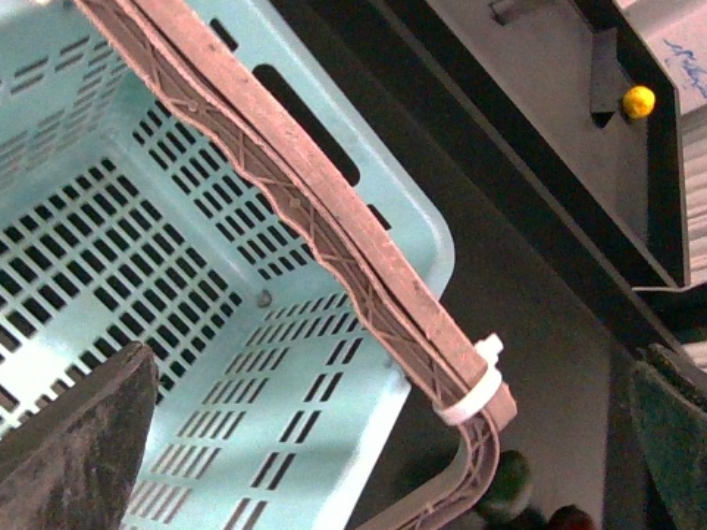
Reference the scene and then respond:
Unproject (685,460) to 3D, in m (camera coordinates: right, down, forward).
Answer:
(0.048, 0.028, 0.087)

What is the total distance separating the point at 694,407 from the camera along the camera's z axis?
0.087m

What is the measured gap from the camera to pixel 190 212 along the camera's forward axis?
50.3cm

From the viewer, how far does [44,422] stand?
0.073m

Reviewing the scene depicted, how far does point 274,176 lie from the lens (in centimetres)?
18.9

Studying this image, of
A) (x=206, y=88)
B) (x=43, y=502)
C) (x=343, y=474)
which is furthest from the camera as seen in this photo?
(x=343, y=474)

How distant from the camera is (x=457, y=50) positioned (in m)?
0.798

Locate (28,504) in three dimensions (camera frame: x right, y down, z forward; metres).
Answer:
(-0.034, 0.025, 0.061)

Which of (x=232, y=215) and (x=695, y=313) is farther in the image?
(x=695, y=313)

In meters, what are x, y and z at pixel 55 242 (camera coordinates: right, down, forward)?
(-0.223, -0.016, 0.429)

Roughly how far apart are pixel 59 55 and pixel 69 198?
0.160 metres

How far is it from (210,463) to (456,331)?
0.232m

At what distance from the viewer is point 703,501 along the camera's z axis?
84 mm

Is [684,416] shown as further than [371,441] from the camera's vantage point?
No

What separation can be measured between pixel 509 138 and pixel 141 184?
574 mm

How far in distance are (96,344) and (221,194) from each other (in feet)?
0.498

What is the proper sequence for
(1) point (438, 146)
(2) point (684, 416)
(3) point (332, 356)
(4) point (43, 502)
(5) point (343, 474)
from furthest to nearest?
(1) point (438, 146), (3) point (332, 356), (5) point (343, 474), (2) point (684, 416), (4) point (43, 502)

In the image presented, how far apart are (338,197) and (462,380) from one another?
8.3cm

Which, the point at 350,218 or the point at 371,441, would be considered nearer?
the point at 350,218

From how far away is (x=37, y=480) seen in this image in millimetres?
64

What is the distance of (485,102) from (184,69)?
2.390 feet

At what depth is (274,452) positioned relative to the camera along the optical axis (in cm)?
35.1

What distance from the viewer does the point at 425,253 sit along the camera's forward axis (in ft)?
1.381
